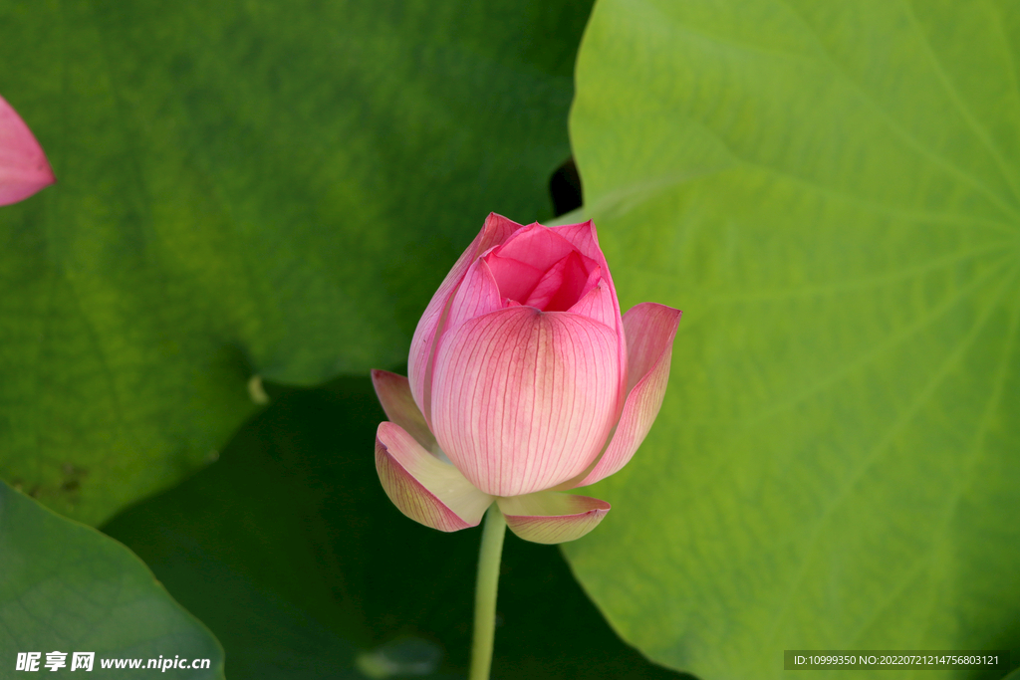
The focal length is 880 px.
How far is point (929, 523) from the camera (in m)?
0.353
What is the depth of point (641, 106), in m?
0.350
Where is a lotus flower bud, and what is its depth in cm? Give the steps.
Position in the image: (522, 385)
Edge pixels: (442, 529), (596, 236)
Size in pixels = √((596 − 442)² + (529 − 236)²) = 331 px
True size ≈ 9.5 cm
Depth = focal length × true size ÷ size in pixels = 880 × 9.5 ÷ 331 = 25.3 cm
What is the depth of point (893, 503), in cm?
35.3
